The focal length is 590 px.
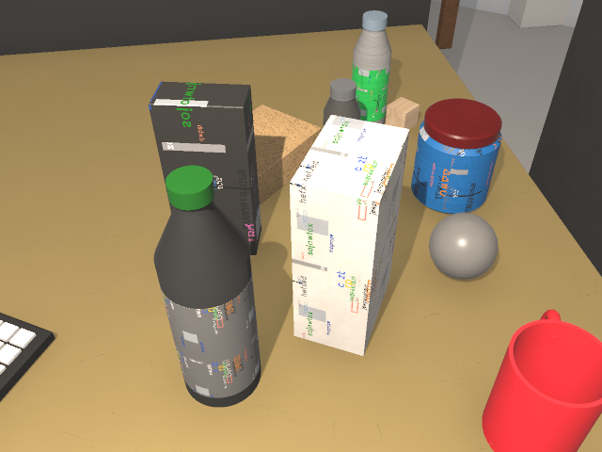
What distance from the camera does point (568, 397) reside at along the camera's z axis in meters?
0.471

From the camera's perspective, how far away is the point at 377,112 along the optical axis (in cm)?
78.4

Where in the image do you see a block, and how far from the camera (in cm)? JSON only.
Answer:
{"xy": [403, 113], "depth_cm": 77.8}

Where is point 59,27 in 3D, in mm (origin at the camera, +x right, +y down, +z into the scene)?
(-396, -325, 964)

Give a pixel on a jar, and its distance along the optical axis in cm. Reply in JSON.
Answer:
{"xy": [456, 155], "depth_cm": 61.4}

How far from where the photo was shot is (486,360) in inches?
20.77

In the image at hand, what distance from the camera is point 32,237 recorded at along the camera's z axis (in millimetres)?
652

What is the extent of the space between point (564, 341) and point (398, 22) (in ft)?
2.460

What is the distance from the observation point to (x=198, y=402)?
1.638ft

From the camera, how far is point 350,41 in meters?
1.004

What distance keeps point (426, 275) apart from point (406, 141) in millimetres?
181

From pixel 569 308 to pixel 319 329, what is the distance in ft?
0.816

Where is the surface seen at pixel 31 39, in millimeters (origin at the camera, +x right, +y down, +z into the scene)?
(-445, -308, 969)

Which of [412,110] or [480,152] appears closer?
[480,152]

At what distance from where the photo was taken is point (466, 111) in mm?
639

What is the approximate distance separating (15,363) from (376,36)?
0.534 metres

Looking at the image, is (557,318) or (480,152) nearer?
(557,318)

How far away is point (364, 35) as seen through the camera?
2.381 ft

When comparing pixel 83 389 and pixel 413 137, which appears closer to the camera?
pixel 83 389
